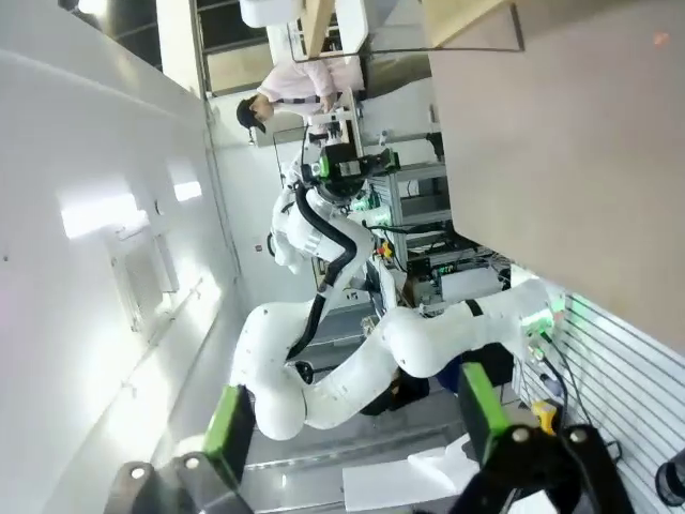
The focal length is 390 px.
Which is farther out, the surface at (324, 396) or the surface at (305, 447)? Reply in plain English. Probably the surface at (305, 447).
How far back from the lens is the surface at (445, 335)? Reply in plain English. The camera is 0.80 meters from the surface at (445, 335).
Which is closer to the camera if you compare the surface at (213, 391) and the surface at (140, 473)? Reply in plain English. Going with the surface at (140, 473).
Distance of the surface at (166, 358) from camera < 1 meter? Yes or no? No
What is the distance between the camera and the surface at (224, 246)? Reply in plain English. The camera is 5.54 meters from the surface at (224, 246).
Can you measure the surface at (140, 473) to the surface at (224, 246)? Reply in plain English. roughly 5.73 meters
